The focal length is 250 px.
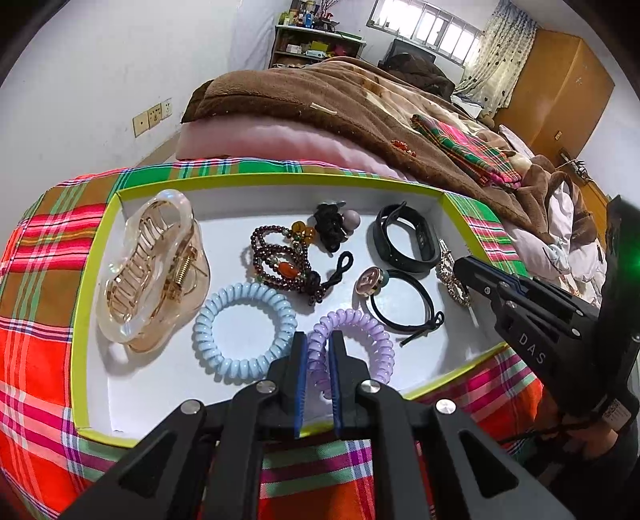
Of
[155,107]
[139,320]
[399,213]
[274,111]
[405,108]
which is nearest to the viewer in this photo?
[139,320]

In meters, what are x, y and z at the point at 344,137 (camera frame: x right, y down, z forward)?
(0.040, -0.199, 0.312)

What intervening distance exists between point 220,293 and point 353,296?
0.263ft

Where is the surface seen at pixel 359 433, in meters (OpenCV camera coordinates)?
(0.013, 0.049, 0.064)

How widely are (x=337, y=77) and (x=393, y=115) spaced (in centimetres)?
17.4

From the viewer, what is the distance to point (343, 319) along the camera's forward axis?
138mm

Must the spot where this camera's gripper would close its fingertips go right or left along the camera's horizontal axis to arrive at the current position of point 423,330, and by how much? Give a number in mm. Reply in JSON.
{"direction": "right", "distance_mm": 70}

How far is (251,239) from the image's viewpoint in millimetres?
144

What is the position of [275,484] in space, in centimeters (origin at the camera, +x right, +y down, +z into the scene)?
(-2.0, 10.1, 8.6)

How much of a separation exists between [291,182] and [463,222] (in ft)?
0.501

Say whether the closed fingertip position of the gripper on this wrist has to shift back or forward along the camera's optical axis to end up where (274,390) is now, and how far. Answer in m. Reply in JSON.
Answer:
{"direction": "back", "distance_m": 0.056}

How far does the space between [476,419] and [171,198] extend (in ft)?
0.795

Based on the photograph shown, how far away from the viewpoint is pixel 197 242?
0.396ft

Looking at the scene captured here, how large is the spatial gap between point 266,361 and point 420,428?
8.0 cm

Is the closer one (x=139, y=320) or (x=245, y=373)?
(x=139, y=320)

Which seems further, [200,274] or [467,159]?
[467,159]

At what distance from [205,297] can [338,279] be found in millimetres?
78

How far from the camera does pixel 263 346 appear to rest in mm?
124

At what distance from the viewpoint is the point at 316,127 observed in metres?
0.300

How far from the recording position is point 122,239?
131mm

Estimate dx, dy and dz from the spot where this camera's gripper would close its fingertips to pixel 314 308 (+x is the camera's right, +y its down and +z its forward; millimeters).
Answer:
(-1, -15, 13)

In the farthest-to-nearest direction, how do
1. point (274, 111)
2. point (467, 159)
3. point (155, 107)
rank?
point (155, 107) → point (467, 159) → point (274, 111)

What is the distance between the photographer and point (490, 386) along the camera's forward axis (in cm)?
13.9

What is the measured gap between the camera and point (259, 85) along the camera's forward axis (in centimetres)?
28.9

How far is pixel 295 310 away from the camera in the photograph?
140 millimetres

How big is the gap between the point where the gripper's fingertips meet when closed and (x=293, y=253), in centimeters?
5.7
